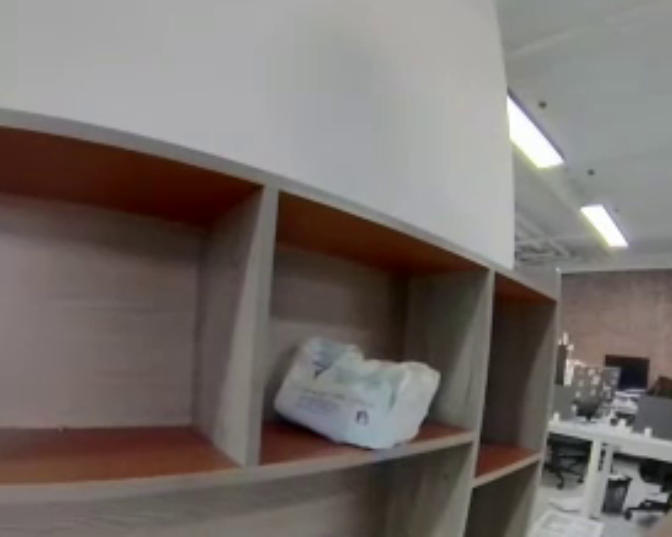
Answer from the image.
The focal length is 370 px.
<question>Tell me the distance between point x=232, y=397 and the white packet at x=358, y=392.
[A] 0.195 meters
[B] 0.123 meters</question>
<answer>[B] 0.123 meters</answer>
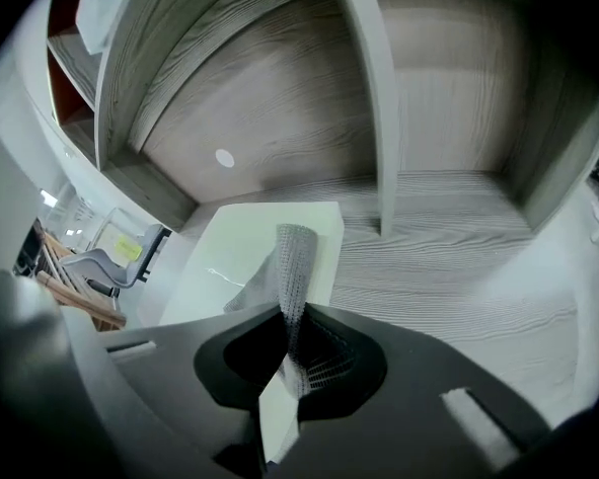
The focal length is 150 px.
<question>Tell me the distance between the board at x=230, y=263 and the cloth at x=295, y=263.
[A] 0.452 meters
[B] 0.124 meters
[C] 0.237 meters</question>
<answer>[B] 0.124 meters</answer>
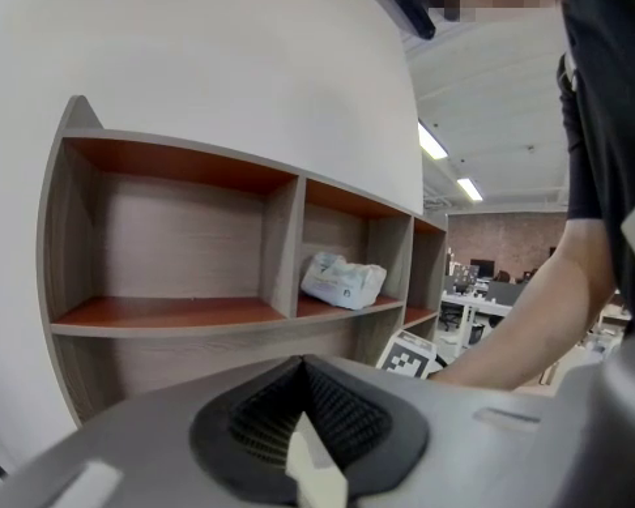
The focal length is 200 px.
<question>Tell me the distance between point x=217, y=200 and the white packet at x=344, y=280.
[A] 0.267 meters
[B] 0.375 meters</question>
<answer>[A] 0.267 meters</answer>
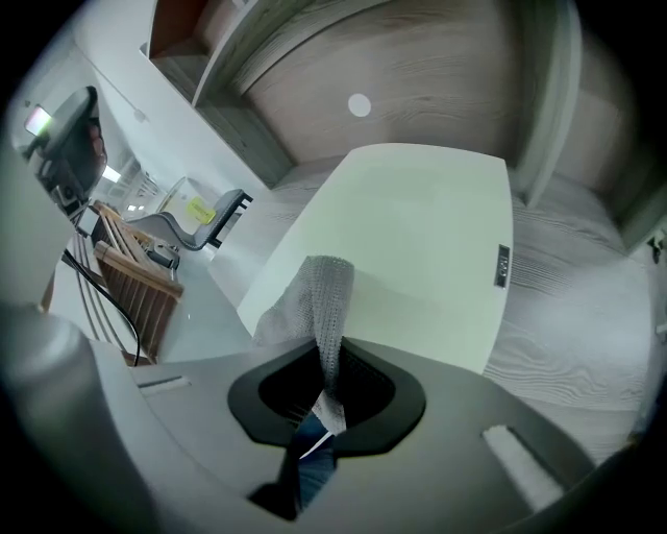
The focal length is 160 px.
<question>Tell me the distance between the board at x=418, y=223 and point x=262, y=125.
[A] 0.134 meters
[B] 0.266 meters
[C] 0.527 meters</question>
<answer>[C] 0.527 meters</answer>
